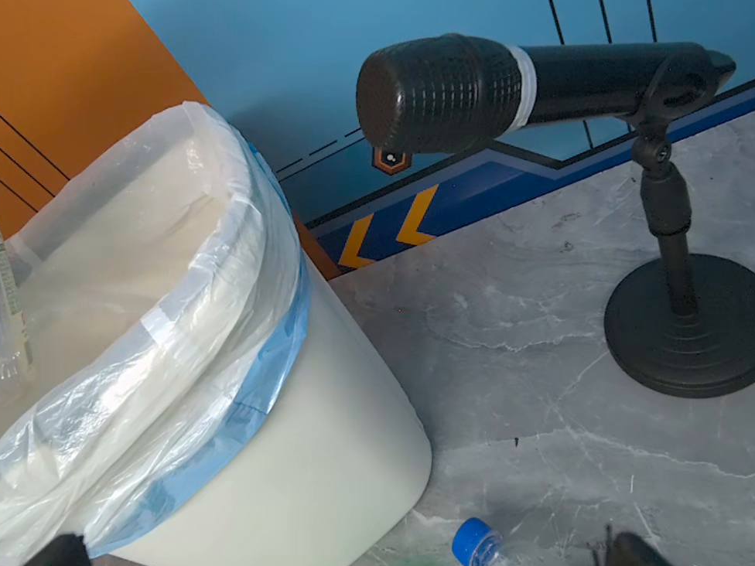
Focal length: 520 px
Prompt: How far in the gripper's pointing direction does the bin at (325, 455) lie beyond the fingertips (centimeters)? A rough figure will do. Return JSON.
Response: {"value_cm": 19}

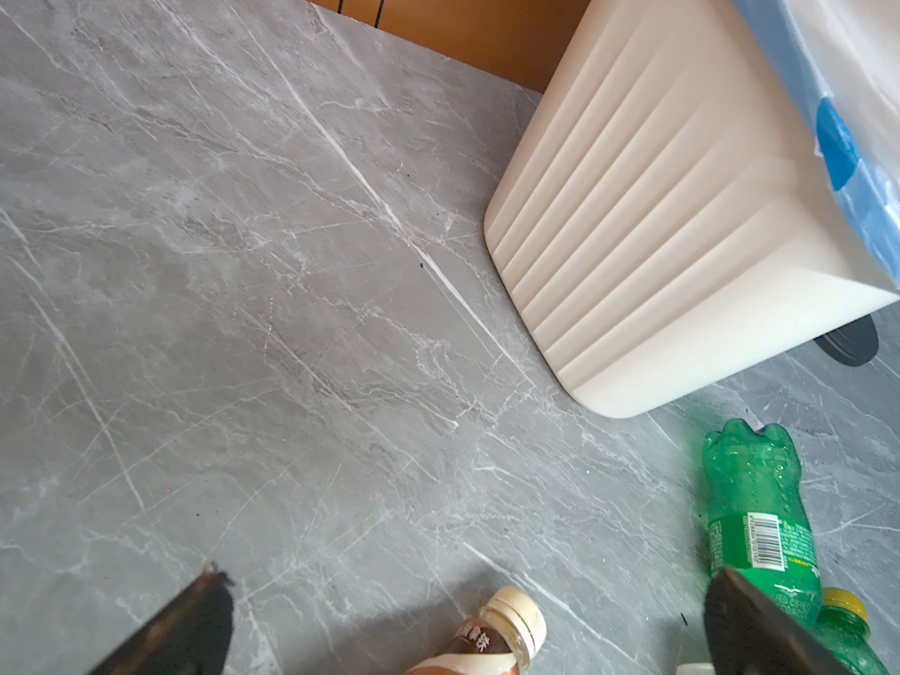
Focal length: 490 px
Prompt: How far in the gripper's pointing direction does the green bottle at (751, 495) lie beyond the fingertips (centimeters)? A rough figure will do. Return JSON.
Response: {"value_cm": 18}

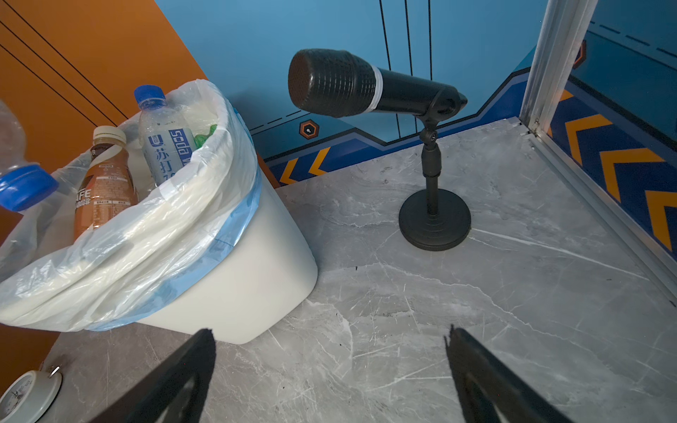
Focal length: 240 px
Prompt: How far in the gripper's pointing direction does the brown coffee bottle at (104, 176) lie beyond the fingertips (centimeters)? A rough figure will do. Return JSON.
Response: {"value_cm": 21}

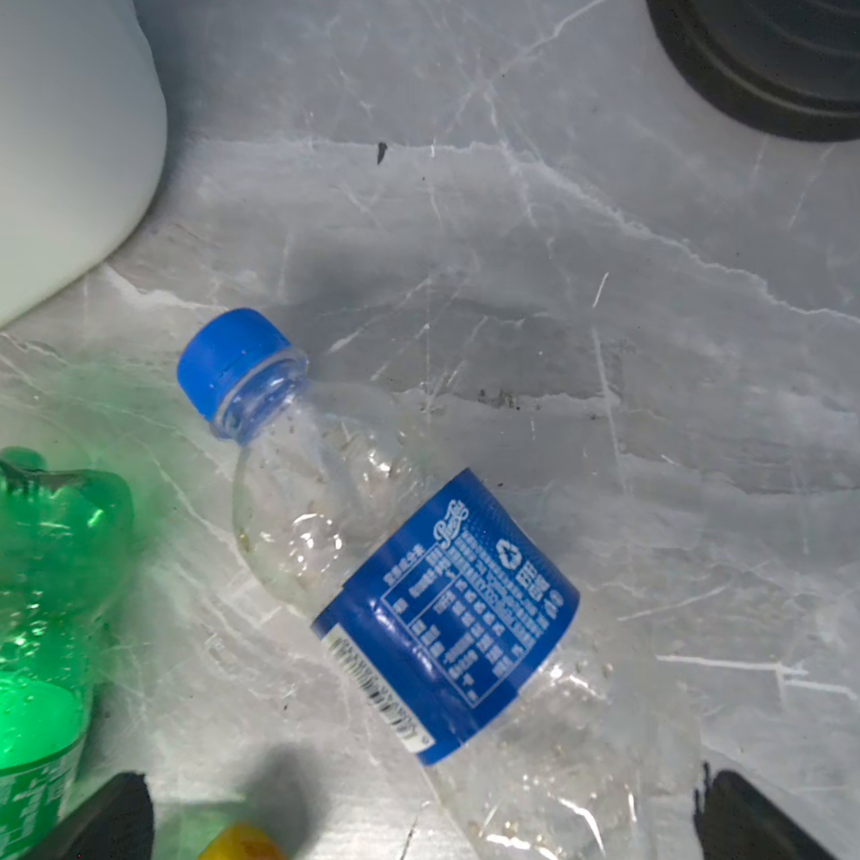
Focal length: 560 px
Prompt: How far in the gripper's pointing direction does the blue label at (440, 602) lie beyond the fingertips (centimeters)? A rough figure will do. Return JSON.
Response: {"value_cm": 4}

